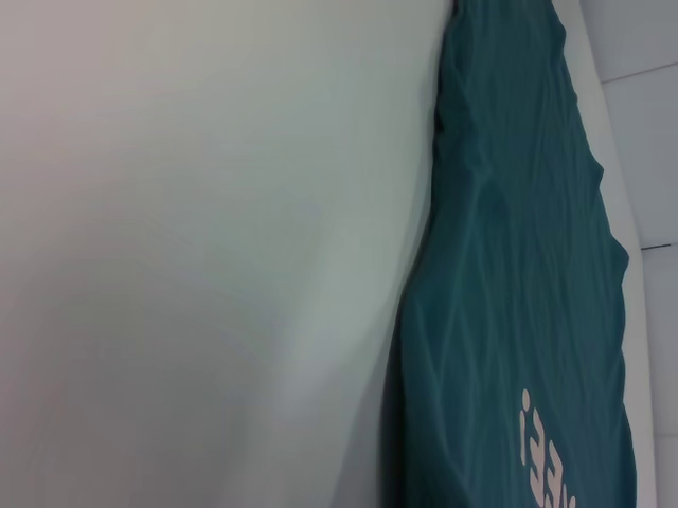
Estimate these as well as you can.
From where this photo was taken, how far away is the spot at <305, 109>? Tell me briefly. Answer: From where the picture was taken, the spot at <305, 109> is about 8.7 in away.
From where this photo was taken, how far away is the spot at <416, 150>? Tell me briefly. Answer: From where the picture was taken, the spot at <416, 150> is about 12.0 in away.
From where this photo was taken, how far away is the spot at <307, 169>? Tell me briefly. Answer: From where the picture was taken, the spot at <307, 169> is about 8.6 in away.
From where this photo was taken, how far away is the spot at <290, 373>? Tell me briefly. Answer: From where the picture was taken, the spot at <290, 373> is about 7.8 in away.
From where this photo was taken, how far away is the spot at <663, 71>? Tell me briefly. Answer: From where the picture was taken, the spot at <663, 71> is about 38.3 in away.
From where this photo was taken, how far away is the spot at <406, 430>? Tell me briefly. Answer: From where the picture was taken, the spot at <406, 430> is about 9.8 in away.
